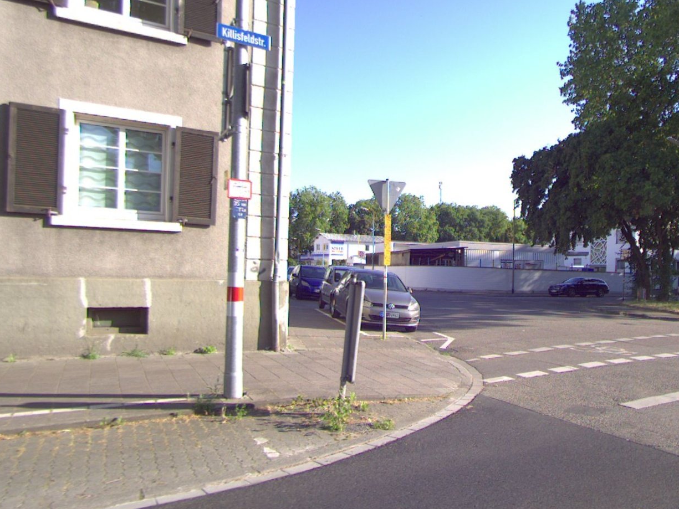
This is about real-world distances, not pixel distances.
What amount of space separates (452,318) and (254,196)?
7.82 meters

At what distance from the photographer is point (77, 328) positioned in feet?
27.6

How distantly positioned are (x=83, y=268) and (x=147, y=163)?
1797 mm

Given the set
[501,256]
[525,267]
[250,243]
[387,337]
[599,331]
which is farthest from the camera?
[501,256]

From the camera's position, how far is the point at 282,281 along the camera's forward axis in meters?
9.56

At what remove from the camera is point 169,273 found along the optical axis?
8904mm

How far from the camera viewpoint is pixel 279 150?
9.54 m

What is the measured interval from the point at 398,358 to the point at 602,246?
5300 cm

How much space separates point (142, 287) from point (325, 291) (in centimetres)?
979

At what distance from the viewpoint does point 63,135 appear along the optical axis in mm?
8421

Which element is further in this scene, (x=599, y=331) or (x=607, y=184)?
(x=607, y=184)

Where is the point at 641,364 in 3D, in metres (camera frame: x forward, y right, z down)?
(8.08, 4.78, 1.68)

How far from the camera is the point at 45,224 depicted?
8326 millimetres

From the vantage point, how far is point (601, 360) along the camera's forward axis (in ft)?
27.9

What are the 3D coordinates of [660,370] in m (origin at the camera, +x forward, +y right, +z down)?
(7.48, 4.76, 1.66)

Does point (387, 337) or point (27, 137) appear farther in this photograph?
point (387, 337)

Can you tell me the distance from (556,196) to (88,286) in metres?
23.2

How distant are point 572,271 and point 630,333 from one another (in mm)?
31310

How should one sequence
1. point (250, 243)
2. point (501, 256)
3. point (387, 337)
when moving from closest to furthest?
point (250, 243) < point (387, 337) < point (501, 256)

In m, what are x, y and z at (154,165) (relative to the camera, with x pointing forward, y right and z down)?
(8.97, -2.80, -1.31)

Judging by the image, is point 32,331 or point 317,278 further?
point 317,278

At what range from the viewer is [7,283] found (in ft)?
26.7

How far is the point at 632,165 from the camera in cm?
2157
